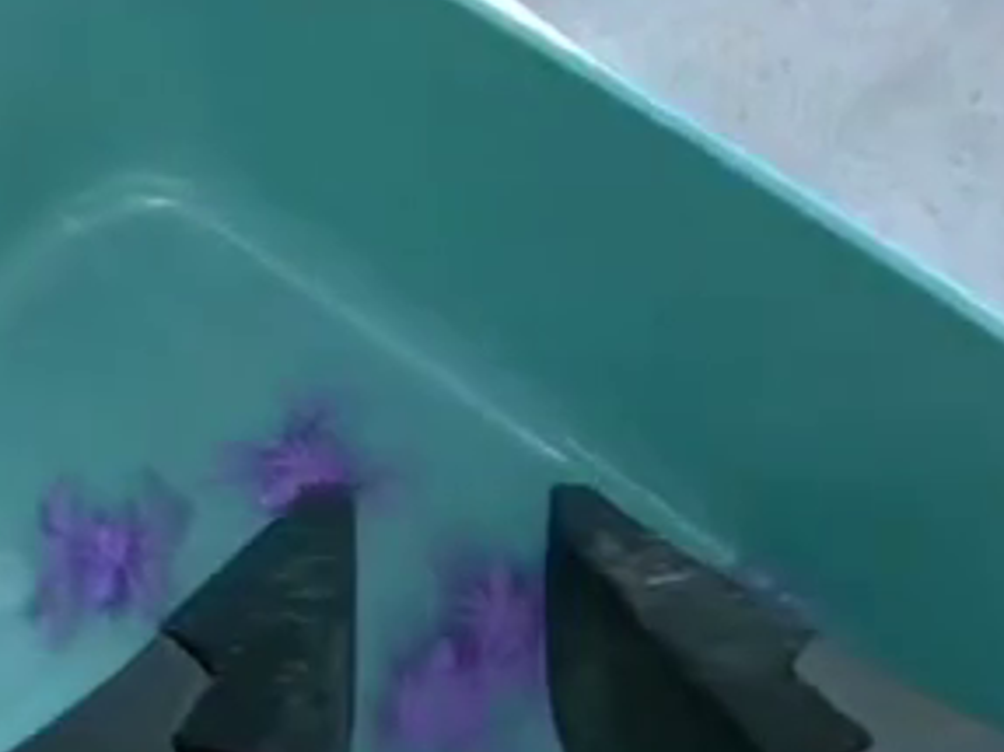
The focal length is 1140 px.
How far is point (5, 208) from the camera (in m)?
0.21
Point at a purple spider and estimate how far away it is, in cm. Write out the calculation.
Pixel: (110, 543)
Edge pixels: (44, 550), (173, 559)
Apparent span = √((173 - 44)² + (559 - 550)²) = 129 px
Actual span ≈ 2.3 cm
Depth = focal length × actual span / apparent span = 1140 × 2.3 / 129 = 20.3 cm
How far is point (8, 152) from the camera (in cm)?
20.2
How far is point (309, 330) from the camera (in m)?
0.21
